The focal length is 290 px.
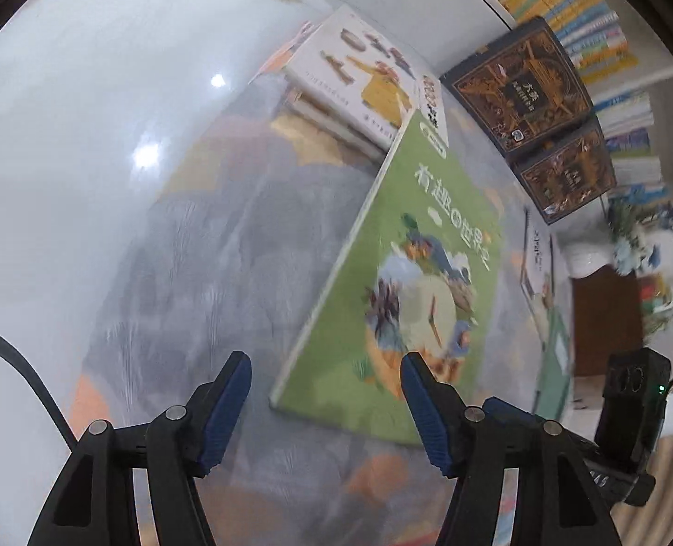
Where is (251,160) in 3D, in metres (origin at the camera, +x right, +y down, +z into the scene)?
(-0.051, -0.069, 0.157)

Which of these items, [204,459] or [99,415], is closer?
[204,459]

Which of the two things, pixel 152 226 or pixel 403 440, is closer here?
pixel 152 226

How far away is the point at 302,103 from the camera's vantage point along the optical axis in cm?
17.6

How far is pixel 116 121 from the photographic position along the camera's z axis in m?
0.117

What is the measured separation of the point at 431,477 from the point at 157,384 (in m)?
0.217

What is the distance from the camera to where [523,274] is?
343mm

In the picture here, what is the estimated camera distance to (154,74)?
0.437 feet

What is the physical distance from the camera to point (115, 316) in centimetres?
10.5

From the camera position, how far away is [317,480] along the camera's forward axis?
0.441 feet

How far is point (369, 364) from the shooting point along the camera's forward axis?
0.160 m

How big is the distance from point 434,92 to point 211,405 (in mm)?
377

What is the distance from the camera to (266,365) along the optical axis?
0.135 meters

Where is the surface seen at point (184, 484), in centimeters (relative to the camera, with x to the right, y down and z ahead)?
(-3.3, 4.7, 4.3)

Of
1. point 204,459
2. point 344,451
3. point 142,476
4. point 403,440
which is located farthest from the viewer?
point 403,440

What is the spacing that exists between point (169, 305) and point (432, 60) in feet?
1.732

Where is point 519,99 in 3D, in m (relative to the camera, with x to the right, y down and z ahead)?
(0.316, -0.301, 0.345)

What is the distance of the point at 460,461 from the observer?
0.189ft

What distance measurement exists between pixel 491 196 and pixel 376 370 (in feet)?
1.000

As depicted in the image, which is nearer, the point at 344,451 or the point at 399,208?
the point at 344,451

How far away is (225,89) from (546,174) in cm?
57.3

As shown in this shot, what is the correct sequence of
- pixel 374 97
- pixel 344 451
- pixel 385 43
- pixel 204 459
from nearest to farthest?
1. pixel 204 459
2. pixel 344 451
3. pixel 374 97
4. pixel 385 43

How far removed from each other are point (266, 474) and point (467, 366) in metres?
0.187
